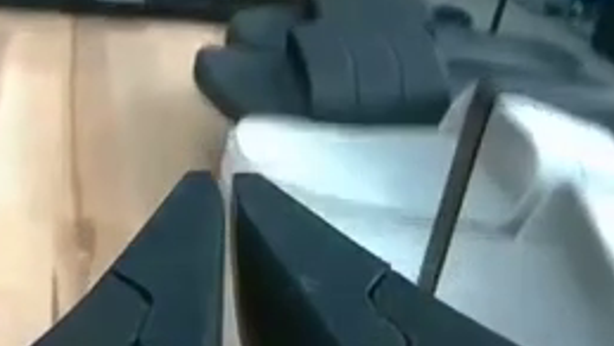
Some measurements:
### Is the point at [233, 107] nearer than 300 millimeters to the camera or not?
No

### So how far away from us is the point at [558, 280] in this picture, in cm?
36.4 centimeters

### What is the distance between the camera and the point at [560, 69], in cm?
60.4 centimeters

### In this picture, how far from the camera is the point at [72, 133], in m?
0.522 meters

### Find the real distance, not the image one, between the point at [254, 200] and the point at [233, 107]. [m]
0.355 meters

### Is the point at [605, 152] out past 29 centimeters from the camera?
Yes

